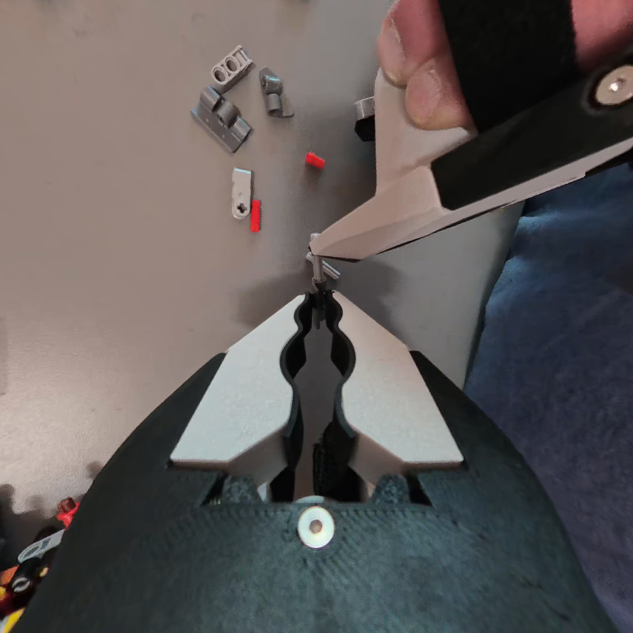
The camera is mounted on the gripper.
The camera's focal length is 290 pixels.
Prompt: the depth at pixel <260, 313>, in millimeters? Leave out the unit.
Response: 161

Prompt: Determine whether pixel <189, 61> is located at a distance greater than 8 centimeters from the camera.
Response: yes

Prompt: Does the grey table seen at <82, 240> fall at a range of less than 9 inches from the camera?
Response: yes

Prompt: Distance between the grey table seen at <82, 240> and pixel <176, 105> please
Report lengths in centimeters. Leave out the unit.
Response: 7.4

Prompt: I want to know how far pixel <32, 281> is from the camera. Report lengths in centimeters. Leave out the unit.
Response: 12.0

